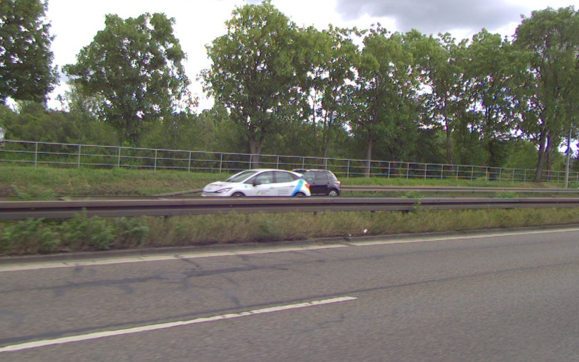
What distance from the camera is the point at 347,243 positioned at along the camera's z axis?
1076cm

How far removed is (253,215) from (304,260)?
2.08 m

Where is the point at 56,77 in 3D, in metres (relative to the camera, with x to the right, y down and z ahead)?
(-13.74, -5.88, 27.70)

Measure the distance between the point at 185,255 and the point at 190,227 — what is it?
3.18 ft

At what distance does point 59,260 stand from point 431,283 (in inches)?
220

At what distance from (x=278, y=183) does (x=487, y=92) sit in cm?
3784

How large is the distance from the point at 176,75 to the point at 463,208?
25.9 meters

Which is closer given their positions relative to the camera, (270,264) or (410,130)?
(270,264)

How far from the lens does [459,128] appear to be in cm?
5270

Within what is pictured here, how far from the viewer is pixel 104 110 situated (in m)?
27.3

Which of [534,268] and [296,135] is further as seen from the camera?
[296,135]

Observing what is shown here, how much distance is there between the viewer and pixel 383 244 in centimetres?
1074

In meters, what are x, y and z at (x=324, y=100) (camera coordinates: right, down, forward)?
(2.50, -5.69, 37.27)

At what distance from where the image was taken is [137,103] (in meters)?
27.8

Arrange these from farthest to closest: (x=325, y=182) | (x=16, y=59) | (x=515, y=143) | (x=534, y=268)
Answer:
(x=515, y=143), (x=16, y=59), (x=325, y=182), (x=534, y=268)

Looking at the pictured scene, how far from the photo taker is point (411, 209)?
1380 cm

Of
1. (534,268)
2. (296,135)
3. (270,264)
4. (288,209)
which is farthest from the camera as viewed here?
(296,135)

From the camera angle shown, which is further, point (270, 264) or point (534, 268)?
point (534, 268)

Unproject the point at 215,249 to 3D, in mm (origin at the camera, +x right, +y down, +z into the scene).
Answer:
(-1403, 1228, 9250)

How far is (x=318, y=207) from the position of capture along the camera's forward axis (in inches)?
471

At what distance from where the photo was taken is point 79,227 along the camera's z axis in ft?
27.2

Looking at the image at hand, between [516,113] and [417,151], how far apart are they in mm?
14203

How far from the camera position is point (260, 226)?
10.4m
